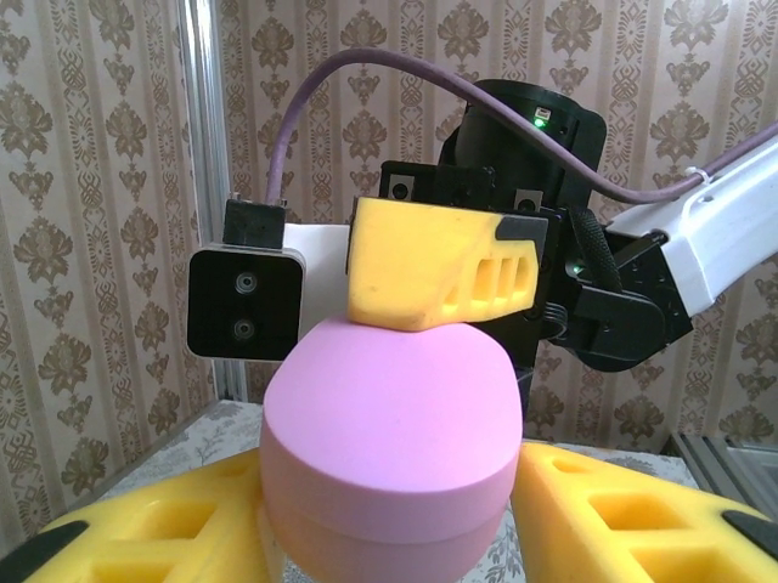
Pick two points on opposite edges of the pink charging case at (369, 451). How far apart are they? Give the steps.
Real span ≈ 3.5 cm
Endpoints: (260, 448), (516, 457)
Apparent span = √((516 − 260)² + (457 − 448)²) = 256 px
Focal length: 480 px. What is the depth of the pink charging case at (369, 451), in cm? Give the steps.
Distance from the camera = focal length × real span / apparent span = 480 × 3.5 / 256 = 6.6 cm
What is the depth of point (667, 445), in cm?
69.2
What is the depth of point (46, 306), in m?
0.53
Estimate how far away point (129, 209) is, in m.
0.63
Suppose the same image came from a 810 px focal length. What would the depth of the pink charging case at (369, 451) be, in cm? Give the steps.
Distance from the camera = focal length × real span / apparent span = 810 × 3.5 / 256 = 11.1 cm
